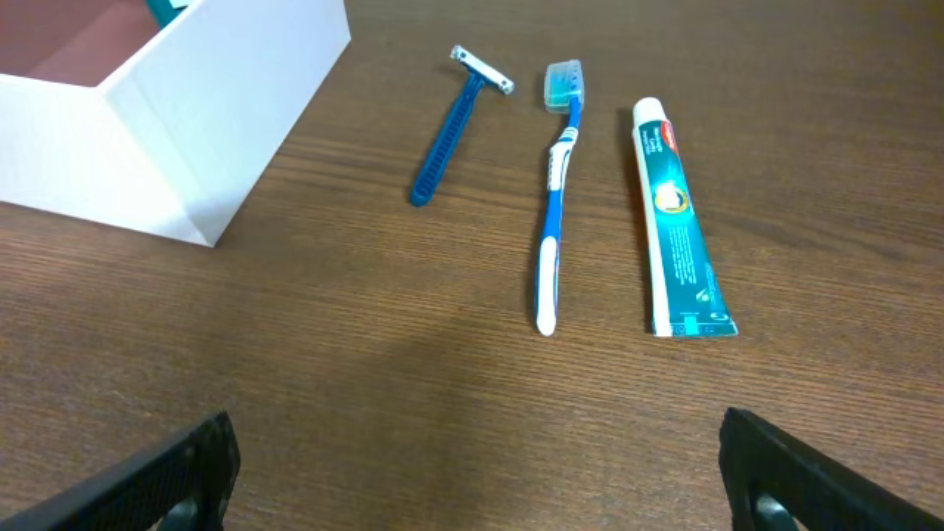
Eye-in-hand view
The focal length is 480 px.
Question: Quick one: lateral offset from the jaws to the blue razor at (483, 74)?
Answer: right: 8 millimetres

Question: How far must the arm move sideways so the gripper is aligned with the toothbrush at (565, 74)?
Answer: right: 60 millimetres

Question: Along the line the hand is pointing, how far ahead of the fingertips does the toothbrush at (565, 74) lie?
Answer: about 251 millimetres

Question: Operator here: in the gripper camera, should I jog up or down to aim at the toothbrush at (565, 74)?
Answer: up

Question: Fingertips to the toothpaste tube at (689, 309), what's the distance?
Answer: about 152 millimetres

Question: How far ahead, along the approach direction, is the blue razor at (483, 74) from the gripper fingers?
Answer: about 248 millimetres

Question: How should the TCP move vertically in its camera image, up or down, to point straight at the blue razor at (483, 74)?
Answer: up

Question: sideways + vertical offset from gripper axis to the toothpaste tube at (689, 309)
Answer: right: 97 millimetres / down: 34 millimetres

